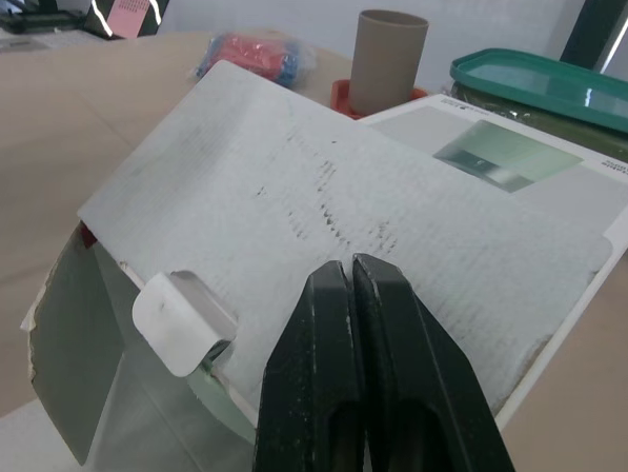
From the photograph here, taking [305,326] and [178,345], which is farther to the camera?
[178,345]

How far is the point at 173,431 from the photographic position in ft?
0.574

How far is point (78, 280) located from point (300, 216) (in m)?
0.097

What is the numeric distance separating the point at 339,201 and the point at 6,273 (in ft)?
0.726

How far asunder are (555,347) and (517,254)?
0.078 ft

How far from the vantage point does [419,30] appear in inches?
15.46

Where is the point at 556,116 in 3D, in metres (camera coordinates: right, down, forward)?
(0.197, -0.097, 0.334)

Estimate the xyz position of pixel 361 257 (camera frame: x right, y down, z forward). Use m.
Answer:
(0.011, 0.005, 0.099)

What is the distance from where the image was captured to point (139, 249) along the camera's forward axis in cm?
13.9

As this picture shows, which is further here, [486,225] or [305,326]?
[486,225]

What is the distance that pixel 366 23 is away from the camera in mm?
408

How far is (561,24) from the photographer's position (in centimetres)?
54.5

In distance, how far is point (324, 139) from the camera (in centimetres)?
13.8

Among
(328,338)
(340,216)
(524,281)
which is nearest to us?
(328,338)

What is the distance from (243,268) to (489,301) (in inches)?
2.65

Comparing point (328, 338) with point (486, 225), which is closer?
point (328, 338)

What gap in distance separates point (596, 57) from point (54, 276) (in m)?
0.627

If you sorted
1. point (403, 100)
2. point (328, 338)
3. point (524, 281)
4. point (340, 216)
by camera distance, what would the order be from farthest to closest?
point (403, 100) > point (340, 216) > point (524, 281) > point (328, 338)

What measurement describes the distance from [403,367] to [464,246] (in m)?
0.054

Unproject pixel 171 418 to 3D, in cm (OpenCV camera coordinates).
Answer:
(-6.2, 7.9, 17.9)

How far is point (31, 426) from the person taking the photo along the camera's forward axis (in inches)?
6.76

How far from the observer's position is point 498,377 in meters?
0.089

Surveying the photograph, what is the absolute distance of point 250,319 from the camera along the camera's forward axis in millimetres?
113
